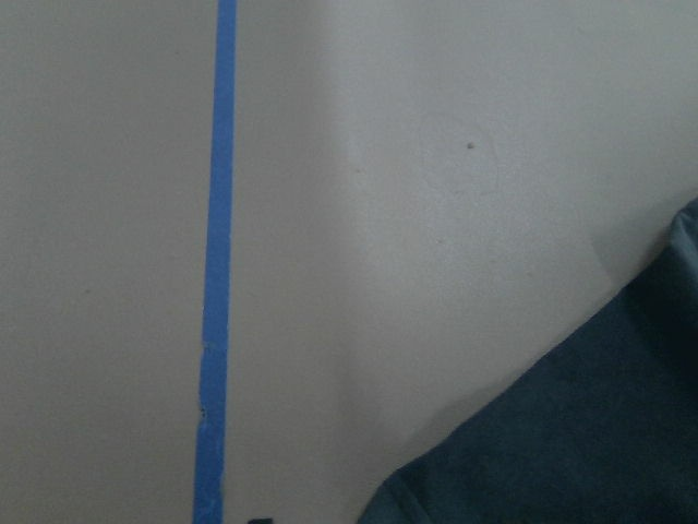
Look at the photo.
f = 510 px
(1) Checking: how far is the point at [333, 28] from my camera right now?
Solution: 27.5 cm
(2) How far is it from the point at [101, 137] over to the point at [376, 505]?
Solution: 19.5 cm
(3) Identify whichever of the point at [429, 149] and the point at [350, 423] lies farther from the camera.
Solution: The point at [429, 149]
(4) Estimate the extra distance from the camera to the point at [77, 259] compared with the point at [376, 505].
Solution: 2.7 cm
